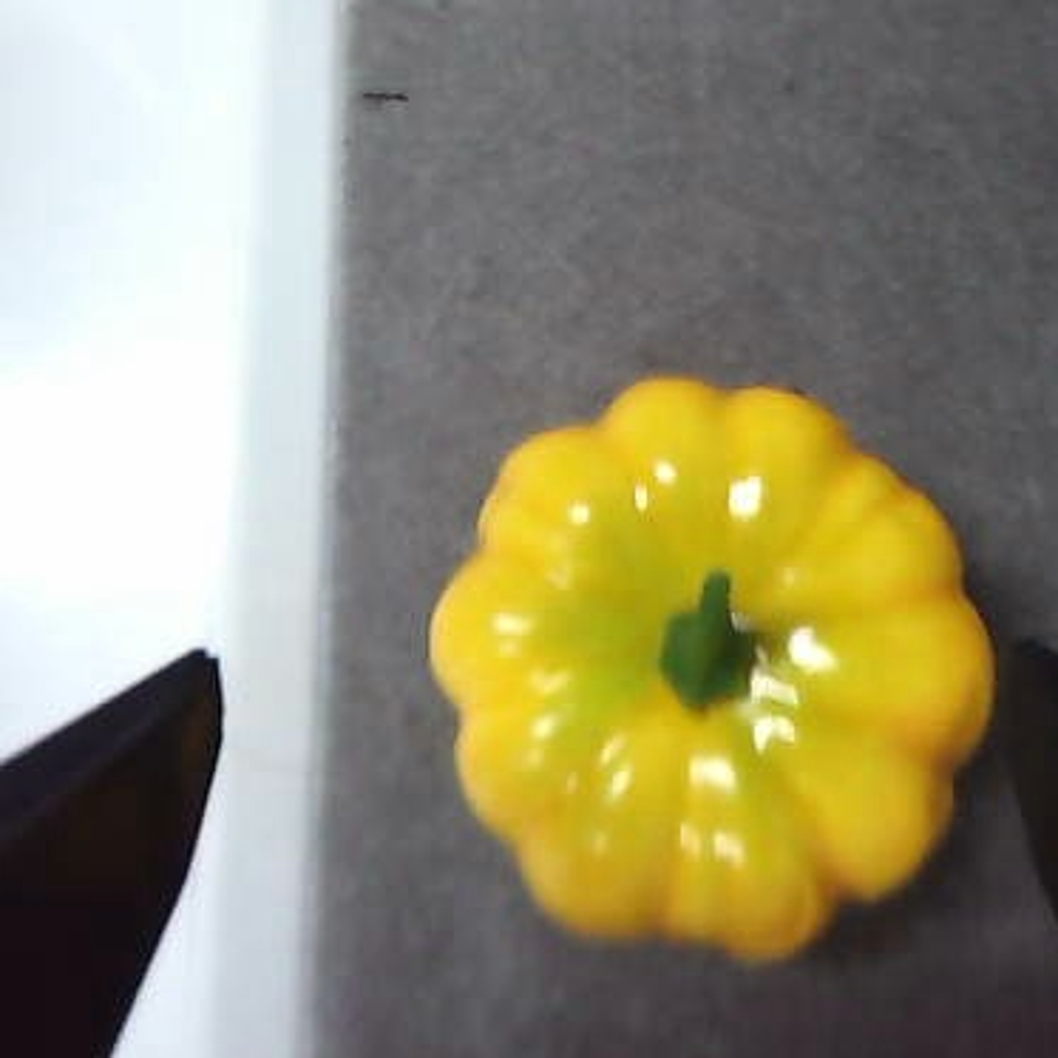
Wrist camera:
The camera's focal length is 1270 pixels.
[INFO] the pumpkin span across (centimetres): 7.6
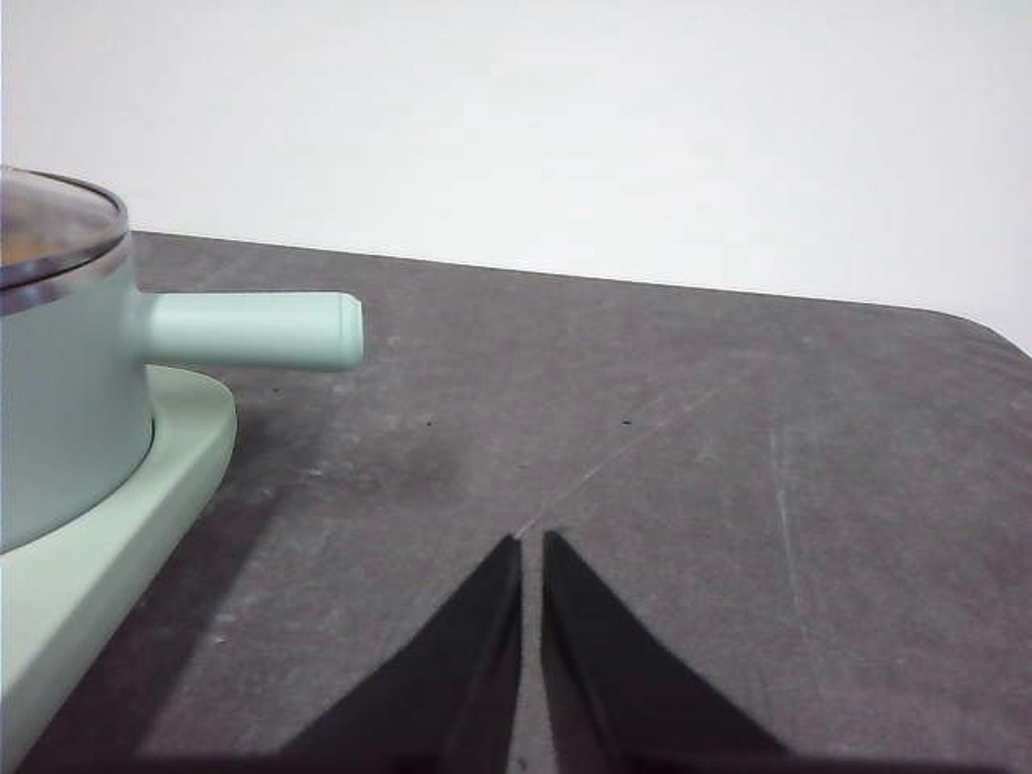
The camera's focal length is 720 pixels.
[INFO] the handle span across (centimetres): 2.8
